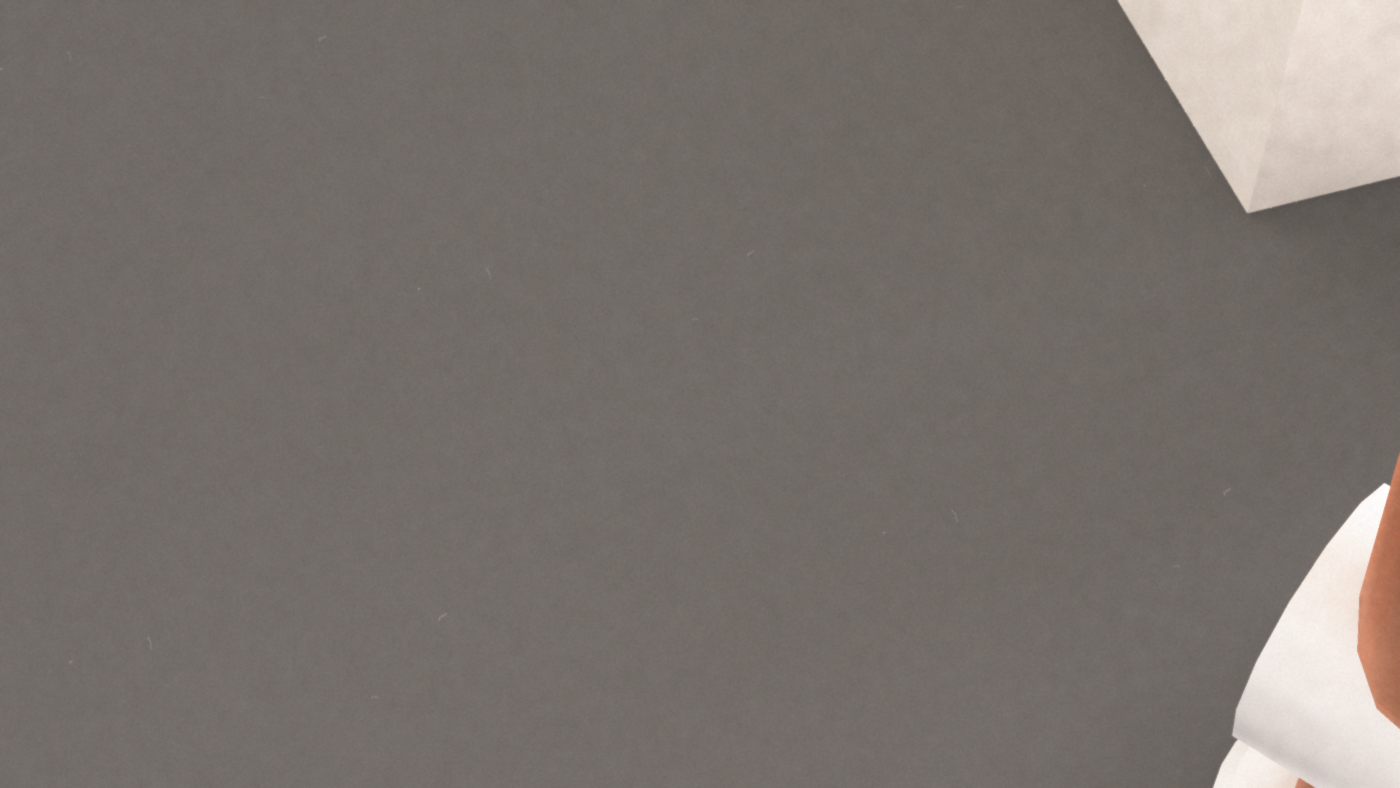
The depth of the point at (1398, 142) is 36.5 inches.
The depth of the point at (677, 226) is 36.1 inches.
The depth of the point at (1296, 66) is 34.8 inches.
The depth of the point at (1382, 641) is 26.2 inches.
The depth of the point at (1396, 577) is 25.4 inches.
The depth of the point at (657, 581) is 33.0 inches.
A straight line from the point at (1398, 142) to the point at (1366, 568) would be 10.7 inches long.
